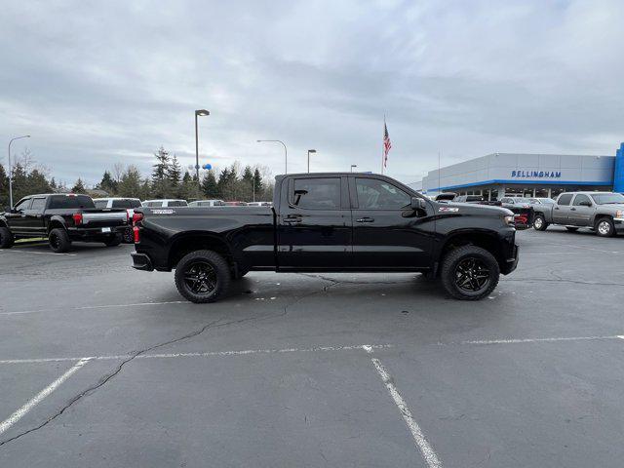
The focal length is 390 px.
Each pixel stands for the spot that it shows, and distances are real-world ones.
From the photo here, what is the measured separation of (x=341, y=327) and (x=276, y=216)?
205cm

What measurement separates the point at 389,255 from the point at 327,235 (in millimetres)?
1009

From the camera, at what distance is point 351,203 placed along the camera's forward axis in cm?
609

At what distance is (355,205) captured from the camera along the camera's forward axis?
6082 millimetres

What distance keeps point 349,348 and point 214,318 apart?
82.3 inches

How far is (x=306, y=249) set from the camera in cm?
606

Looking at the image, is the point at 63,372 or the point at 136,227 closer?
the point at 63,372

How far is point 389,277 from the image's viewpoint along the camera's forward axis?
798 cm

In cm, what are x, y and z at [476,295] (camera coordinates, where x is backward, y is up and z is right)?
(-605, -95, 253)

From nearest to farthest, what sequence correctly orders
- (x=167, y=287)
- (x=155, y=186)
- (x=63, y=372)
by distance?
1. (x=63, y=372)
2. (x=167, y=287)
3. (x=155, y=186)

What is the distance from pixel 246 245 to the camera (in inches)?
240

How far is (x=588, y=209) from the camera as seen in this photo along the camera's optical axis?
53.8 feet

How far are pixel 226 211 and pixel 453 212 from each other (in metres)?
3.52

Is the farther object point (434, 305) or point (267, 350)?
point (434, 305)

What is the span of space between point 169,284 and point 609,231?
16.6 meters

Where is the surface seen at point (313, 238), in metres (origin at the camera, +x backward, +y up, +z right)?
(-6.06, -0.07, 0.02)

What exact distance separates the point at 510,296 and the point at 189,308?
5.08 m

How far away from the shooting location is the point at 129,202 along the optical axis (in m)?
17.1

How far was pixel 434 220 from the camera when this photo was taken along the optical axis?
605 centimetres

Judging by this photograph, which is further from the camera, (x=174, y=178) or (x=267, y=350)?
(x=174, y=178)

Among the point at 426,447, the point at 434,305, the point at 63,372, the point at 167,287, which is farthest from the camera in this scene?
the point at 167,287

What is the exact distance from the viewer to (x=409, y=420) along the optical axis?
113 inches

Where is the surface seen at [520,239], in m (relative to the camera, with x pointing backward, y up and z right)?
(-15.17, -0.21, 8.04)
